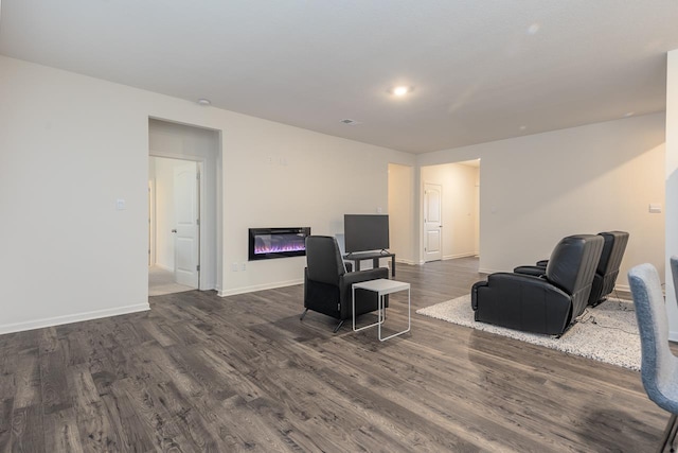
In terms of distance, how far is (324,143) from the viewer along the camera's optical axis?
6.15 m

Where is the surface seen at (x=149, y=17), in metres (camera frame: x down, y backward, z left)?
(-1.65, -2.57, 1.49)

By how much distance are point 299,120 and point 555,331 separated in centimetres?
439

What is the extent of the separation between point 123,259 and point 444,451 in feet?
13.1

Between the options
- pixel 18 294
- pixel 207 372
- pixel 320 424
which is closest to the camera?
pixel 320 424

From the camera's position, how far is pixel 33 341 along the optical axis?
3.06 metres

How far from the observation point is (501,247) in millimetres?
6621

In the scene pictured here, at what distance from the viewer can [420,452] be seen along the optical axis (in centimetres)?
161

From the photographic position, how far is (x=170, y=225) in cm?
712

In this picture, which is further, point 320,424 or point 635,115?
point 635,115

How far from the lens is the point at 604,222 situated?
5.37m

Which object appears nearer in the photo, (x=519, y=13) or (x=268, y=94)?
(x=519, y=13)

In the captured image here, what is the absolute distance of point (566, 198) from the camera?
5.76 meters

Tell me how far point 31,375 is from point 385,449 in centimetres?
263

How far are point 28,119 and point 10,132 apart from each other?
207mm

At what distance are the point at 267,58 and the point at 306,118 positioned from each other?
76.0 inches

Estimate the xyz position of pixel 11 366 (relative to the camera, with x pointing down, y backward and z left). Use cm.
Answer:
(109, -254, 256)

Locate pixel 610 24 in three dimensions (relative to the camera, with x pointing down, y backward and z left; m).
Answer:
(-1.60, -2.60, -2.17)

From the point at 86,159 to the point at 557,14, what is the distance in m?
4.77

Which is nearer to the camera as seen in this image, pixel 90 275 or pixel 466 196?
pixel 90 275

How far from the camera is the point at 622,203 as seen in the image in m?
5.20

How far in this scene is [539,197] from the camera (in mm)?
6055

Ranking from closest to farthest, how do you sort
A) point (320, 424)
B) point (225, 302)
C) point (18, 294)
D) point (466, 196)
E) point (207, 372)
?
point (320, 424) < point (207, 372) < point (18, 294) < point (225, 302) < point (466, 196)
